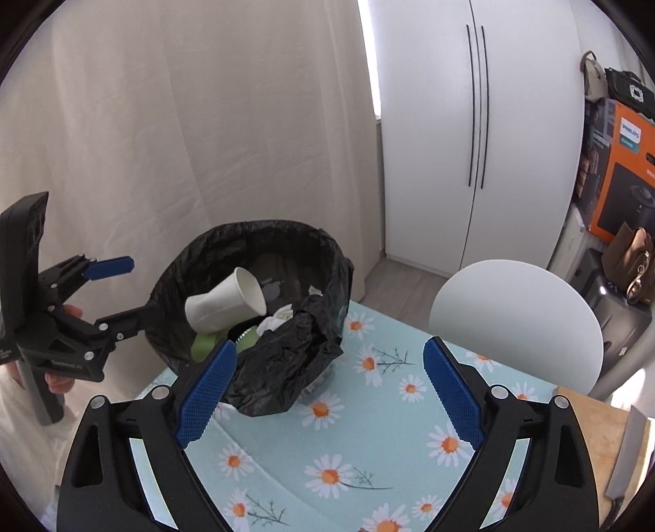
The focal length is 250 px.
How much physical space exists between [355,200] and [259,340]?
39.19 inches

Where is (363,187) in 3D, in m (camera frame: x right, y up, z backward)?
(0.174, 0.376, -1.164)

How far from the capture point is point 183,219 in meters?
0.53

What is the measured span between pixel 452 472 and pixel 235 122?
804 mm

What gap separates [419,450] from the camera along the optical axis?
0.775 ft

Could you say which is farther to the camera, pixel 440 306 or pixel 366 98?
pixel 366 98

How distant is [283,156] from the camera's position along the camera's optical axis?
0.71 m

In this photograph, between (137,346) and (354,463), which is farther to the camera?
(137,346)

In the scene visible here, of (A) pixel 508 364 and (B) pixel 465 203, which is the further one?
(B) pixel 465 203

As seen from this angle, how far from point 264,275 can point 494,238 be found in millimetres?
1179

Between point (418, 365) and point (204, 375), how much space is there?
327 millimetres

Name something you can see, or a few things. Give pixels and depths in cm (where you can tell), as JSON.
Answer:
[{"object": "knife", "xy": [626, 450]}, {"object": "cup", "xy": [221, 302], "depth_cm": 27.6}]

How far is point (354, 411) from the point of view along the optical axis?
11.60 inches

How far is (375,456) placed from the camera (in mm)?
242

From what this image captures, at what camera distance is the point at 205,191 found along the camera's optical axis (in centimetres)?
55.1

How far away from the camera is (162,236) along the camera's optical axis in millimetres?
491

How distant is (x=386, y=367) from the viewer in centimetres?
34.1

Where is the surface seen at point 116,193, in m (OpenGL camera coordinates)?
(-0.429, 0.150, -0.363)
